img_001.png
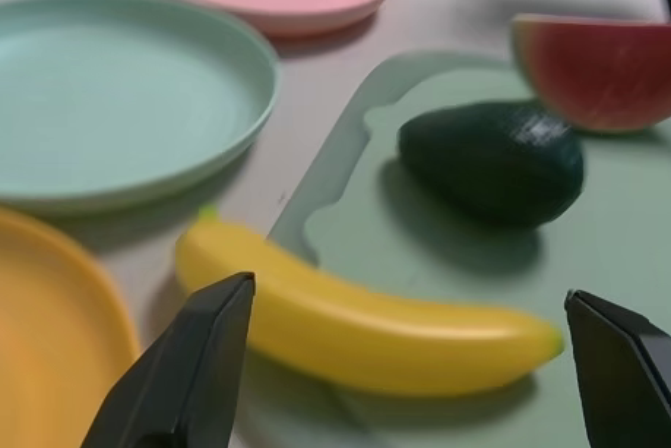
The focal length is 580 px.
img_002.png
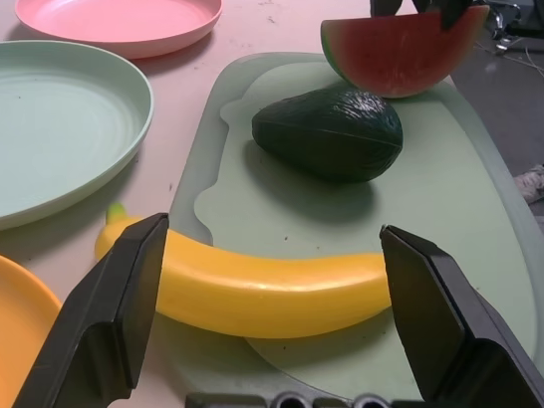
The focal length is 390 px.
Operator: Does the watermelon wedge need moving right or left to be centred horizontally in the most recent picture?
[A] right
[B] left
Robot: B
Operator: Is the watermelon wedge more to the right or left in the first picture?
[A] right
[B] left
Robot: A
